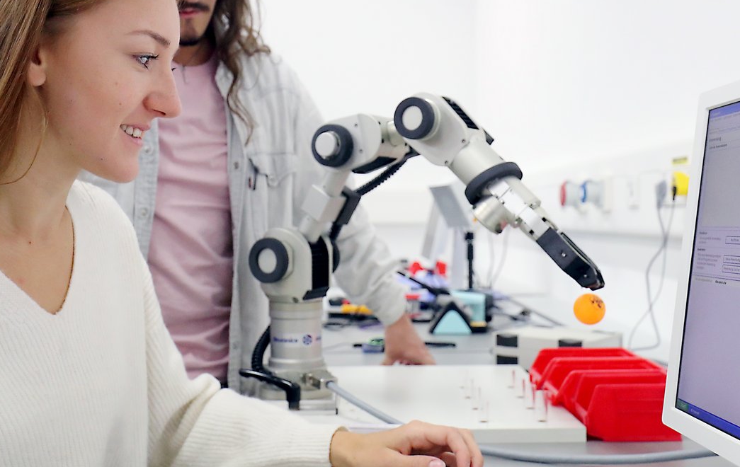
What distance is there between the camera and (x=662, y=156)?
1488mm

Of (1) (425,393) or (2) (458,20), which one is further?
(2) (458,20)

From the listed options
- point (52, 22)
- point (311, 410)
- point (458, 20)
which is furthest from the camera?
point (458, 20)

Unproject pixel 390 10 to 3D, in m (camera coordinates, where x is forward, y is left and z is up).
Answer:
(3.79, -0.10, 1.14)

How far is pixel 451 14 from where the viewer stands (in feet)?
12.5

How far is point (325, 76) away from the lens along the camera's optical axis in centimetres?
379

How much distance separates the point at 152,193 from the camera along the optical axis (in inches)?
53.5

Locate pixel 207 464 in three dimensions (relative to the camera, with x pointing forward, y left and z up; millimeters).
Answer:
(888, 189, -268)

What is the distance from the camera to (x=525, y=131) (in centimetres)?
288

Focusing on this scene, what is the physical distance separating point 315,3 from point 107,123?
10.3 feet

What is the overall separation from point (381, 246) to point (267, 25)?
2604 mm

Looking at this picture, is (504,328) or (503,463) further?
(504,328)

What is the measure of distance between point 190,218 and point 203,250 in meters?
0.06

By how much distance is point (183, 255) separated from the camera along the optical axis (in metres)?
1.39

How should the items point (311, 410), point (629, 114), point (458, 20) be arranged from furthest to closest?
point (458, 20)
point (629, 114)
point (311, 410)

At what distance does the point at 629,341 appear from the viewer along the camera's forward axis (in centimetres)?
168

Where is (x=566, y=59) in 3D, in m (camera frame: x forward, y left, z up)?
(2.30, -0.61, 0.54)

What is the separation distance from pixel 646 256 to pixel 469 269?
67 cm

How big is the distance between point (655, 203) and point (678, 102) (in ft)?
0.68

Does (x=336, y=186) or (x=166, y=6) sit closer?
(x=166, y=6)

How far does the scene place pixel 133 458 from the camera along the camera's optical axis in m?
0.89

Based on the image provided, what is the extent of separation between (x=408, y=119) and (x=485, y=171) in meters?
0.13

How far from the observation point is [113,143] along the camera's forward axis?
0.83 m
